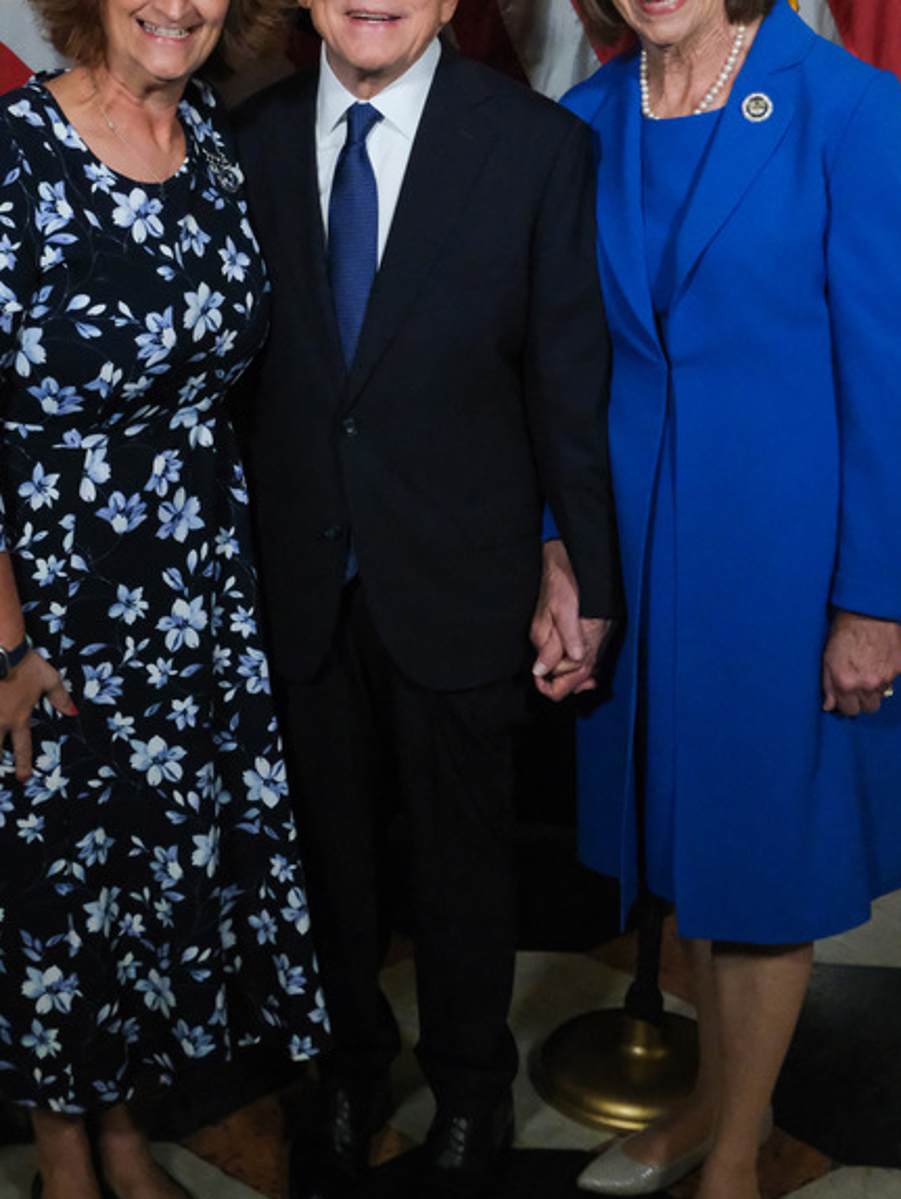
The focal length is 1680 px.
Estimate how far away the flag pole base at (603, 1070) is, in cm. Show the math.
Edges: (529, 1070), (695, 1070)
Physical size ≈ 24.8 cm
Size in pixels = 695 − 529 = 166 px
Distance = focal length × physical size / size in pixels = 1680 × 24.8 / 166 = 251.0 cm
